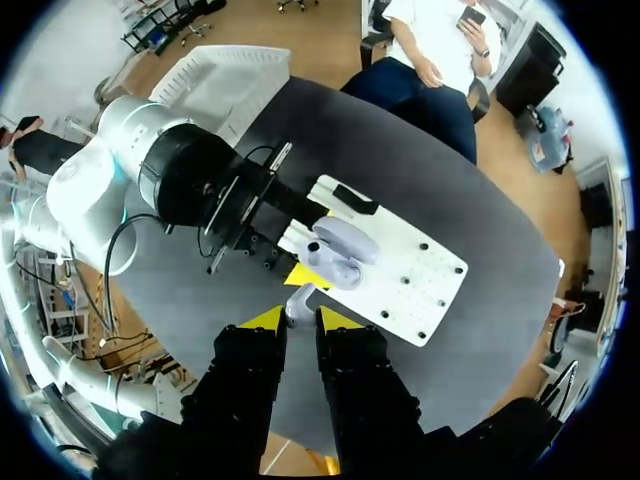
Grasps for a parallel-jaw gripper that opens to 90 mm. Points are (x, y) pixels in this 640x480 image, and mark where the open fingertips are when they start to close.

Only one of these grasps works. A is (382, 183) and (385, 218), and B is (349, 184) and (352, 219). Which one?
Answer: B

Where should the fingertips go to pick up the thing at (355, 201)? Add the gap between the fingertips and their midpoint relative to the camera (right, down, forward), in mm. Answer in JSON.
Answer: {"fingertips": [[347, 214], [361, 191]], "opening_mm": 43, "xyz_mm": [69, -46, 313]}

